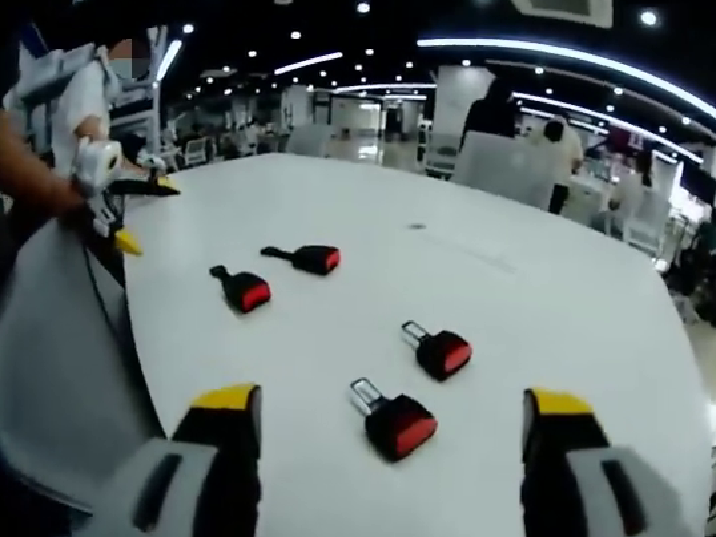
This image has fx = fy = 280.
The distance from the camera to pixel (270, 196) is 84.3 centimetres.
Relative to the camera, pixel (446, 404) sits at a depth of 24.2 centimetres.
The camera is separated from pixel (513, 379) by 26.3 centimetres.
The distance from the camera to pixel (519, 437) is 19.8 centimetres.
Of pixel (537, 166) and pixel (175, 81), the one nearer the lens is pixel (537, 166).
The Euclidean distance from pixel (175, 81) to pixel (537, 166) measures 692.0 centimetres.
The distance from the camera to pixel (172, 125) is 464.9 centimetres.
